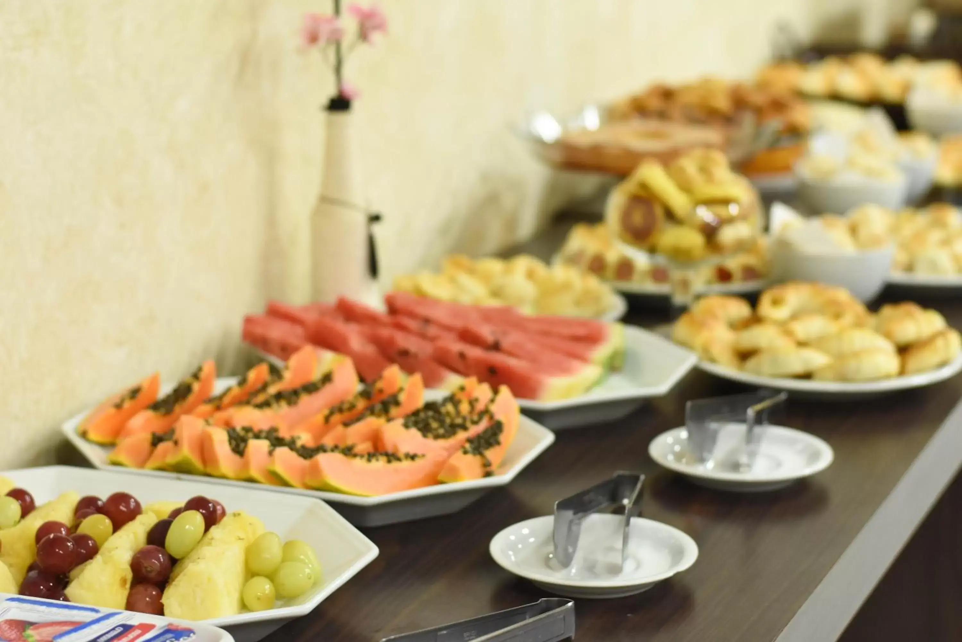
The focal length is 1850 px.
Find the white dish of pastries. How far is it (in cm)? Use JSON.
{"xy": [518, 287], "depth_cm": 172.9}
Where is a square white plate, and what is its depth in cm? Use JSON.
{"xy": [366, 504], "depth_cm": 127.8}
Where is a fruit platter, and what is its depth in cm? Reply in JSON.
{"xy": [321, 434], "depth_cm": 138.4}
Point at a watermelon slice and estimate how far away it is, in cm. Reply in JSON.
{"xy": [515, 372], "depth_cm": 148.6}
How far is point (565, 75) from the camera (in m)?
2.255
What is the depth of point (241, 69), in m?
1.586
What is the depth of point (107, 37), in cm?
142.8
